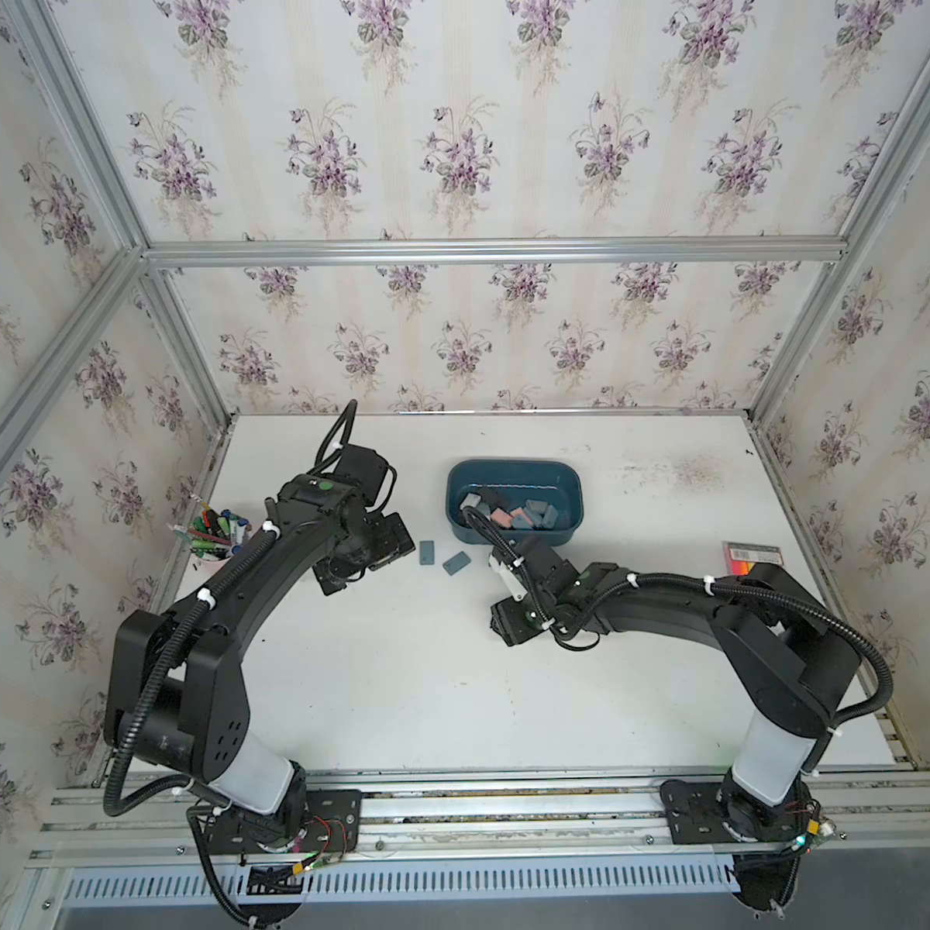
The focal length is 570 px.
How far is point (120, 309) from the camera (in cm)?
86.2
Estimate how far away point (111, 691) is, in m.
0.441
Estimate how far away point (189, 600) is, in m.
0.468
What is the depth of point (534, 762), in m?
0.786
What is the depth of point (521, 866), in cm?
71.0
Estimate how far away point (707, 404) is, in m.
1.262
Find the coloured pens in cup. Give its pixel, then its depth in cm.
(208, 531), 89.8 cm
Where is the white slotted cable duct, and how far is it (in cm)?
(95, 888), 69.4 cm
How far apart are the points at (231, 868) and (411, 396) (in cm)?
85.0
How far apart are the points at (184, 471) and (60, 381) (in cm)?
40.2
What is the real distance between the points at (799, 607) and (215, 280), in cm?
102.1
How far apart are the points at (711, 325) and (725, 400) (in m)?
0.211
